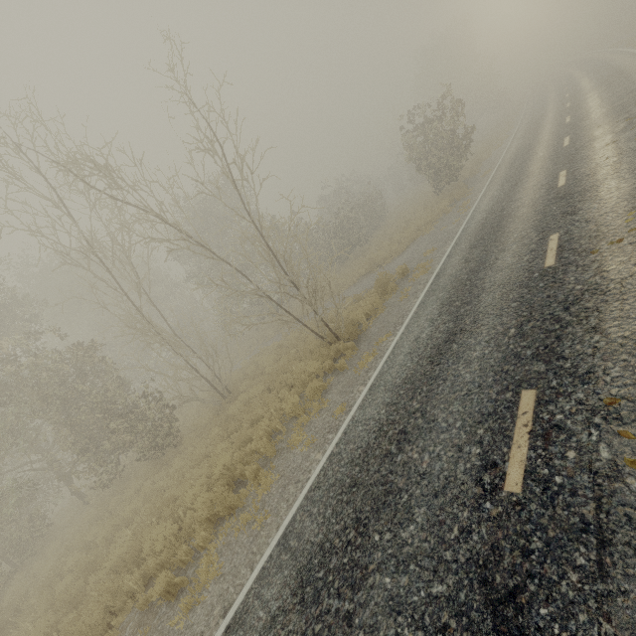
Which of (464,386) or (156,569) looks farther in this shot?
(156,569)

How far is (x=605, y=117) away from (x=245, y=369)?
19.0 meters

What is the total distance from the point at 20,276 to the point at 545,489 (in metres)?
33.1

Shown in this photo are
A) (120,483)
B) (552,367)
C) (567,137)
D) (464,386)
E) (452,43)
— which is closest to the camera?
(552,367)

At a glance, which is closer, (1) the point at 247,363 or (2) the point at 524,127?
(1) the point at 247,363

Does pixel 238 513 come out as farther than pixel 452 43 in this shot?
No

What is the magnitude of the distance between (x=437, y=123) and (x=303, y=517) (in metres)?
22.1

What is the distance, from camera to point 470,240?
11031 mm

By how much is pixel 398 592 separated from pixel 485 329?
14.9 ft

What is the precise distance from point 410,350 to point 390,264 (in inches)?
438

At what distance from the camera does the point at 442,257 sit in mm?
12055

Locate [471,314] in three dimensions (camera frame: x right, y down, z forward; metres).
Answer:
(3.35, -0.08, 6.93)

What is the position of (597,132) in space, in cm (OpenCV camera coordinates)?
(1009, -668, 1147)

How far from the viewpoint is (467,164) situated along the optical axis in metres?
26.5

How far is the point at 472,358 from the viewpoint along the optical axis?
5.69 metres

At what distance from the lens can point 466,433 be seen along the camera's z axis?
4.43m

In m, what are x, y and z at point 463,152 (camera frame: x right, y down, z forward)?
(8.93, -10.15, 19.50)

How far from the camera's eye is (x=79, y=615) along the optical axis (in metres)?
7.57

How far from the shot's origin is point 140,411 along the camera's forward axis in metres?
14.1

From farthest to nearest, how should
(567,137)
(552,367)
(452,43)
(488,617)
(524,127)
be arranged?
(452,43)
(524,127)
(567,137)
(552,367)
(488,617)

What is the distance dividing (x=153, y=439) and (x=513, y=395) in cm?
1420

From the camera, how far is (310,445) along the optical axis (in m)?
7.38

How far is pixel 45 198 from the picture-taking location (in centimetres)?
937
